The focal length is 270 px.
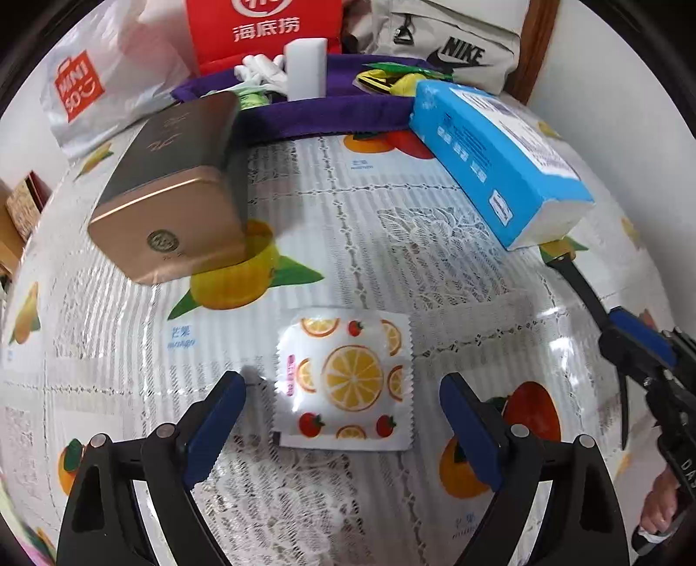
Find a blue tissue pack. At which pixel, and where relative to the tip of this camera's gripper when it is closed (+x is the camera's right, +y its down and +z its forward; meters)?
(500, 160), offset (0.098, -0.123, -0.001)

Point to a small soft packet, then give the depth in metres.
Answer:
[343, 379], 0.117 metres

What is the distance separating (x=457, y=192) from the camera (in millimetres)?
181

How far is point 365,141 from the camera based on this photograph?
20.0 centimetres

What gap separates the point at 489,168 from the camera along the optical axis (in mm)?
142

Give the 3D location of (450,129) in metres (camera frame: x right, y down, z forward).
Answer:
(0.081, -0.132, 0.161)

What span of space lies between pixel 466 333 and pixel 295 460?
0.105 m

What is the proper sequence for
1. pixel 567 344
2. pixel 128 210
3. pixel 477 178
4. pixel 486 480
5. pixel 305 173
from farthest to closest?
pixel 305 173 > pixel 477 178 > pixel 567 344 > pixel 128 210 > pixel 486 480

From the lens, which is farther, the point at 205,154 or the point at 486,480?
the point at 205,154

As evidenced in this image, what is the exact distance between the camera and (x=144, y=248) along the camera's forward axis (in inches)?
4.23

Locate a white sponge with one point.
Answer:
[306, 67]

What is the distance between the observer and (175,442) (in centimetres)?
6.3

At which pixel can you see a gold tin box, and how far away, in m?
(173, 191), 0.089 m

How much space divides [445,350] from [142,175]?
174 millimetres

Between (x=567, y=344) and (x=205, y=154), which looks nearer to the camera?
(x=205, y=154)

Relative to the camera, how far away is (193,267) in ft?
0.437

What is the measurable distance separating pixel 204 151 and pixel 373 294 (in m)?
0.111

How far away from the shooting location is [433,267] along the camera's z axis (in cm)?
14.8

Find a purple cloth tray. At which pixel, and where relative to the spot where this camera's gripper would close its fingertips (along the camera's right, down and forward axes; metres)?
(304, 111), offset (-0.032, -0.189, 0.044)

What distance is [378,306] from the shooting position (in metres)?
0.135

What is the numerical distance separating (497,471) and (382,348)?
78mm

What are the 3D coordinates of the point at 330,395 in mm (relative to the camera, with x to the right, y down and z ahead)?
(-6, 41, 115)
